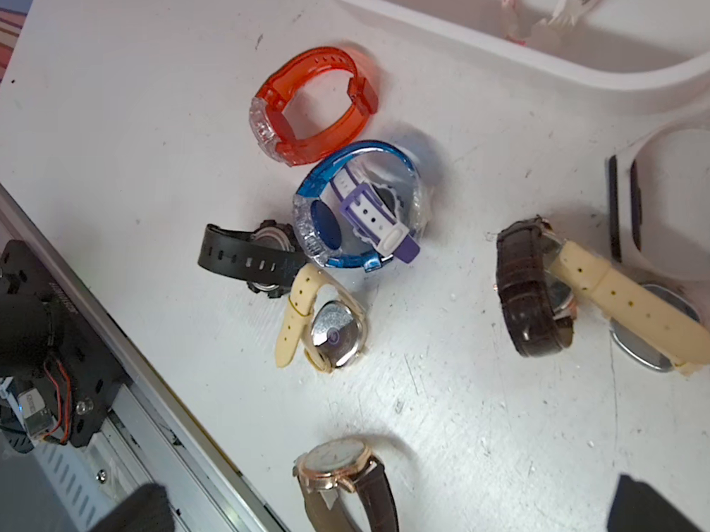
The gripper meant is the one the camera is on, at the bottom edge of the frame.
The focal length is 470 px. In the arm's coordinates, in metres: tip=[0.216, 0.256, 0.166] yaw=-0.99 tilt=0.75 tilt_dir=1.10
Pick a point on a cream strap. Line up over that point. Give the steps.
Cream strap: at (628, 303)
Where the gripper would land: (535, 402)
Offset right in the image ≈ 0.045 m
Offset up in the image ≈ 0.042 m
Image right, in the arm's axes = (cos(yaw), sin(yaw)) = (cos(-0.99), sin(-0.99)) = (0.549, -0.836)
Image up, in the arm's axes = (-sin(yaw), cos(yaw)) = (0.836, 0.549)
Move = offset right × image right + offset up × image up = 0.045 × (0.549, -0.836) + 0.042 × (0.836, 0.549) = (0.060, -0.015) m
Goal = tip + move = (0.216, 0.256) + (0.060, -0.015) = (0.276, 0.241) m
Length of the move = √(0.060² + (-0.015)²) = 0.062 m
Lined up already (within 0.02 m)? 0.062 ≥ 0.02, so no
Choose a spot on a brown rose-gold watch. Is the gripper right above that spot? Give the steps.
Brown rose-gold watch: at (342, 464)
Where the gripper would land: (535, 402)
Offset right in the image ≈ -0.094 m
Offset up in the image ≈ -0.032 m
Image right, in the arm's axes = (cos(yaw), sin(yaw)) = (cos(-0.99), sin(-0.99)) = (0.549, -0.836)
Image up, in the arm's axes = (-sin(yaw), cos(yaw)) = (0.836, 0.549)
Move = offset right × image right + offset up × image up = -0.094 × (0.549, -0.836) + (-0.032) × (0.836, 0.549) = (-0.078, 0.061) m
Goal = tip + move = (0.216, 0.256) + (-0.078, 0.061) = (0.138, 0.317) m
Length of the move = √((-0.078)² + 0.061²) = 0.099 m
Lined up (within 0.02 m)? 0.099 ≥ 0.02, so no
